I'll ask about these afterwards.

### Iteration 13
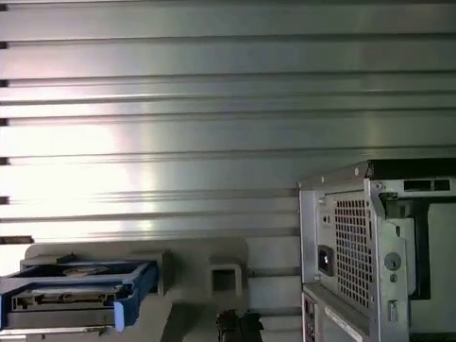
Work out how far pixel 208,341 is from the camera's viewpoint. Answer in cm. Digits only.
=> 35.1
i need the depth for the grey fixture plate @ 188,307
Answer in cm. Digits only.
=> 35.5
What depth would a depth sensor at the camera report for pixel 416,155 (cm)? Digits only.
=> 38.7

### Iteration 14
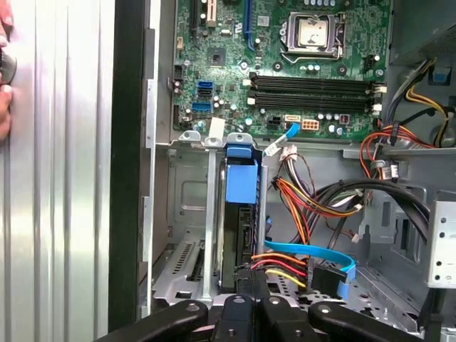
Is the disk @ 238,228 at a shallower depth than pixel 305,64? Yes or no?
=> yes
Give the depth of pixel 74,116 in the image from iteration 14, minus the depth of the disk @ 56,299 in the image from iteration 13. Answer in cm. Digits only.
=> 14.3
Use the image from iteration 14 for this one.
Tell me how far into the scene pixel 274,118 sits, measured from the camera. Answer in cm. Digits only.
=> 32.4
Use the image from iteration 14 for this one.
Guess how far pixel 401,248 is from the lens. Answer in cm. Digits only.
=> 32.0
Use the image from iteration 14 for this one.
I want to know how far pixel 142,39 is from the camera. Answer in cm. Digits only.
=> 17.7
